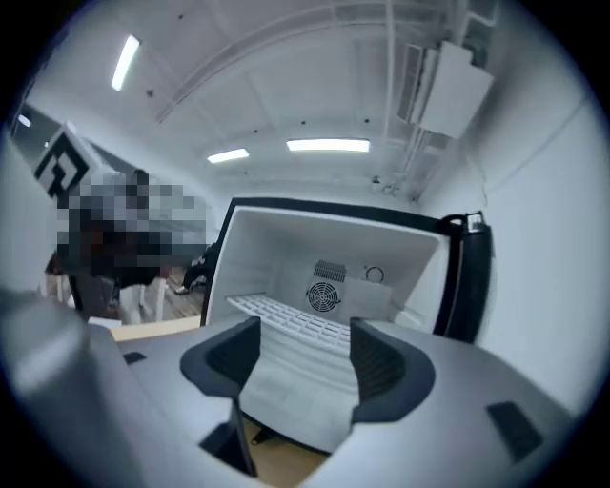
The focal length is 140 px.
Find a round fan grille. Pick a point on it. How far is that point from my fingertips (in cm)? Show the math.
Where the fingertips would meet: at (297, 313), depth: about 10.7 cm
Round fan grille: at (323, 296), depth: about 37.4 cm
Forward = object depth - fingertip depth = 37.4 - 10.7 = 26.7 cm
Right of the fingertips: about 5.4 cm
Down from the fingertips: about 8.5 cm
Distance = sqrt(forward^2 + right^2 + down^2) = sqrt(26.7^2 + 5.4^2 + 8.5^2) = 28.5 cm
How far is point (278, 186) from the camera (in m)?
3.633
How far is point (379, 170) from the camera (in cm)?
234.2
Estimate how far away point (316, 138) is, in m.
1.746
